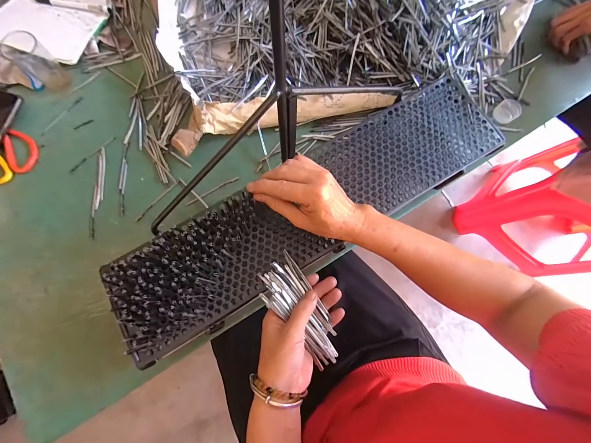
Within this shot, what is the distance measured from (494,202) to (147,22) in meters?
1.17

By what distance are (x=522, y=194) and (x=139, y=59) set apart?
1108mm

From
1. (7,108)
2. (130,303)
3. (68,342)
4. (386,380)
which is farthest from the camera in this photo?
(7,108)

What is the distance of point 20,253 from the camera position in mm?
420

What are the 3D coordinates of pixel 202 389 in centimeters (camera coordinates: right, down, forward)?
(-34.8, 62.8, 95.6)

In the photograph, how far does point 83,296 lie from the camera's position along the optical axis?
0.43 m

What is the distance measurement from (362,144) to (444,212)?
894mm

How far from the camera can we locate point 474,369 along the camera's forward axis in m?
0.93

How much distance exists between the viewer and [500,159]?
1.21m

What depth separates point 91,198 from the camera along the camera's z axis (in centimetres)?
45.5

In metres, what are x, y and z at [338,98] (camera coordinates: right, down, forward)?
(0.078, -0.221, 0.458)

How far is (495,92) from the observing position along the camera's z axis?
50.6 cm

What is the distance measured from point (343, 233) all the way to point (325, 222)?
0.103 feet

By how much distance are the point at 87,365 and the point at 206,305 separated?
25.0 cm

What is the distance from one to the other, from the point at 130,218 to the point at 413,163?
47.9cm

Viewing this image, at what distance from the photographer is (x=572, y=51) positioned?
1.733ft

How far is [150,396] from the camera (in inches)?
35.57

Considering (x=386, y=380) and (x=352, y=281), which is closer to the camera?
(x=386, y=380)

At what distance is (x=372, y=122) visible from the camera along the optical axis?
0.40 m

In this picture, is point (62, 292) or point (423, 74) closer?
point (62, 292)

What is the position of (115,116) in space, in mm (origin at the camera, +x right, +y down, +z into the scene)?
(-346, -202, 492)

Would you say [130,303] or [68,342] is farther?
[68,342]

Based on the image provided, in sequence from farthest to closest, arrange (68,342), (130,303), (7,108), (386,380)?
(7,108) > (68,342) > (386,380) > (130,303)
